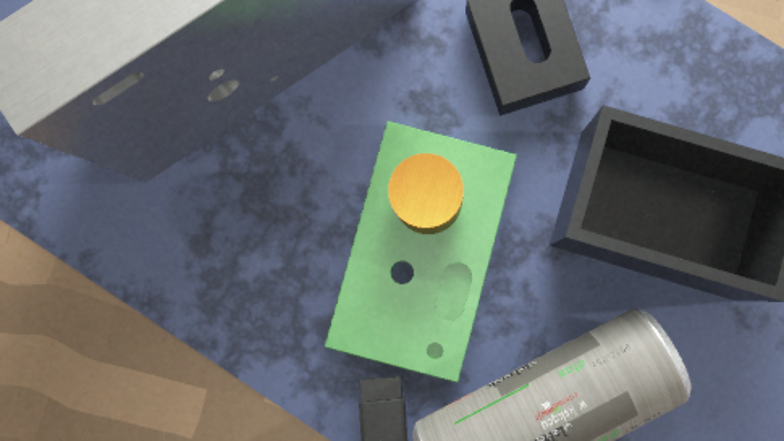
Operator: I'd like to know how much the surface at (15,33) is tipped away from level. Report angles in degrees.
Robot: ~0°.
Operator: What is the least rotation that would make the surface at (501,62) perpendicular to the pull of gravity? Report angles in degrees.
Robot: ~0°.
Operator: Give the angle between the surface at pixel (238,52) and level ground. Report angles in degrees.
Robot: ~90°.
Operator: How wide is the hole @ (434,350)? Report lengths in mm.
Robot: ~9 millimeters.
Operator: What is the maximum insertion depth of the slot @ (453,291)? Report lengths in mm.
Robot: ~4 millimeters.
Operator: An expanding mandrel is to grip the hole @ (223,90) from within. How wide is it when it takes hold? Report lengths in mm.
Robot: ~17 millimeters.
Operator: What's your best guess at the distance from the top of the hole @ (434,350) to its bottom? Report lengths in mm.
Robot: ~5 millimeters.
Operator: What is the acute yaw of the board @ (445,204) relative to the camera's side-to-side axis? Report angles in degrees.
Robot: ~75°.
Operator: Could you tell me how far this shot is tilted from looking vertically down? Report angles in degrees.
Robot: ~7°.
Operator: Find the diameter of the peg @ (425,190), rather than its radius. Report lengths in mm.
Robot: ~37 millimeters.
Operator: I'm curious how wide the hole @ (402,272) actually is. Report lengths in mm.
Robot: ~13 millimeters.
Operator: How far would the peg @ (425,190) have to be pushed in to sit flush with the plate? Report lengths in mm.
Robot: ~42 millimeters.
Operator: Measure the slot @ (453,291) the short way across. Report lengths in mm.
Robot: ~16 millimeters.
